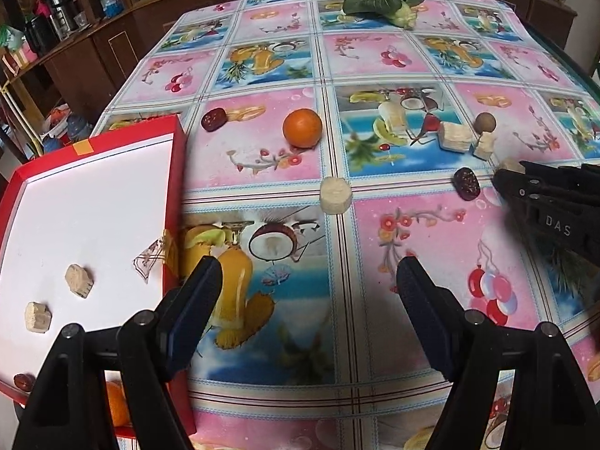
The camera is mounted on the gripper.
The brown round fruit located at (x=485, y=122) would fall on which page of a book spread, right or left, if the image is printed mirrored?
Left.
Would the brown round fruit located at (x=485, y=122) get closer to the centre if the camera's view shifted left?
No.
